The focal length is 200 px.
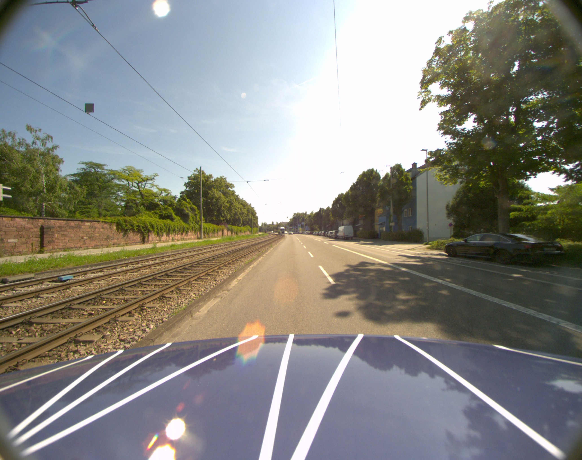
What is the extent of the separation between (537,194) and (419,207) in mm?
15247

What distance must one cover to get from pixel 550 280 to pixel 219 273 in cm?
1177

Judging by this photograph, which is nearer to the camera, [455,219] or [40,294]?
[40,294]

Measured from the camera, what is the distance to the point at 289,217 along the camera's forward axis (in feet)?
199

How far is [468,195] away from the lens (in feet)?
60.1

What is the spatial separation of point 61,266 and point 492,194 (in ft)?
89.7

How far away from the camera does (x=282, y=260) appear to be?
11.4 metres

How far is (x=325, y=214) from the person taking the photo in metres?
79.5

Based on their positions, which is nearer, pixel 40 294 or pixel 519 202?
pixel 40 294

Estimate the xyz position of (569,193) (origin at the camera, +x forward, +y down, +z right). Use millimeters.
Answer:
(12671, -2429, 17167)

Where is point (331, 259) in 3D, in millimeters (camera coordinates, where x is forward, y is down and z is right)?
(11441, 1541, 2207)

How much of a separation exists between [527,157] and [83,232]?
87.4ft

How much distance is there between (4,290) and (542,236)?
25983mm

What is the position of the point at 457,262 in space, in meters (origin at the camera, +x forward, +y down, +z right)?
(10.92, 1.59, 8.83)

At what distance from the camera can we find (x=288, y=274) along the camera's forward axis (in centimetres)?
779

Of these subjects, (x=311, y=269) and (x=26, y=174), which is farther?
(x=26, y=174)

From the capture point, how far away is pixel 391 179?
30456 millimetres

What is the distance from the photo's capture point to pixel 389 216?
33457mm

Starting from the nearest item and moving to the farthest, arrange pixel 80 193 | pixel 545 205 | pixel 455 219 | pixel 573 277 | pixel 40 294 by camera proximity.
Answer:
pixel 40 294, pixel 573 277, pixel 545 205, pixel 455 219, pixel 80 193

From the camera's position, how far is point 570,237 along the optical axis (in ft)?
39.3

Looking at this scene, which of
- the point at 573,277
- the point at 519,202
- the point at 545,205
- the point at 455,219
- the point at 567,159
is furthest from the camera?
the point at 455,219

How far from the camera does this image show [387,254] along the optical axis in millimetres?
13869

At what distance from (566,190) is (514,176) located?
3.17m
